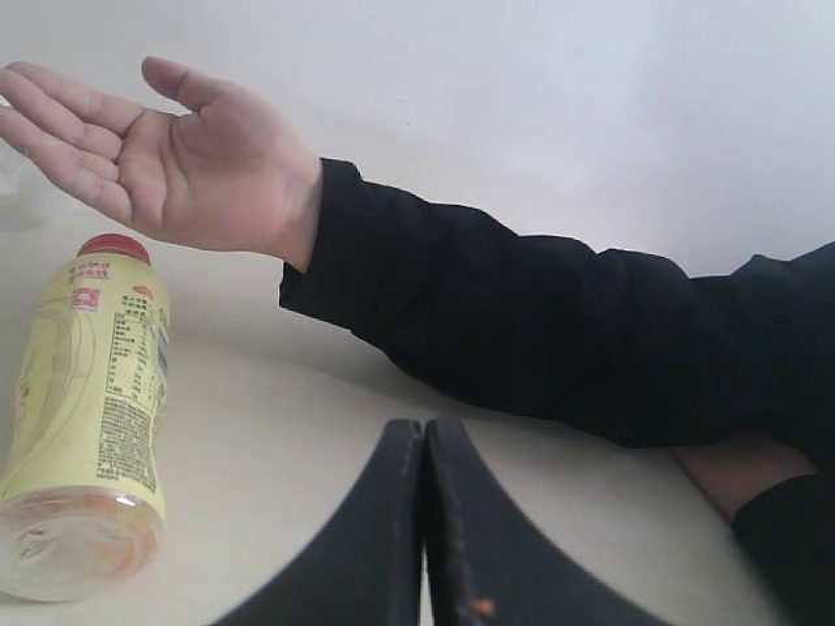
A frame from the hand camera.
the black sleeve at (x=523, y=325) L/R: right
the black sleeve at (x=523, y=325) observed depth: 0.38 m
